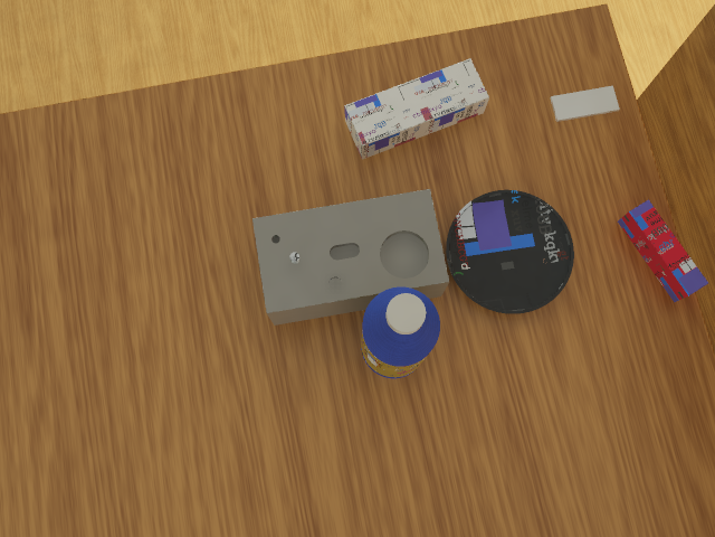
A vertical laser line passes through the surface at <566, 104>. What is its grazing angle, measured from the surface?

90 deg

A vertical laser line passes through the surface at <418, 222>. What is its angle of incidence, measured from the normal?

0 deg

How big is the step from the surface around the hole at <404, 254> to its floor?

8 millimetres

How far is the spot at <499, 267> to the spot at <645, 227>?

149 millimetres

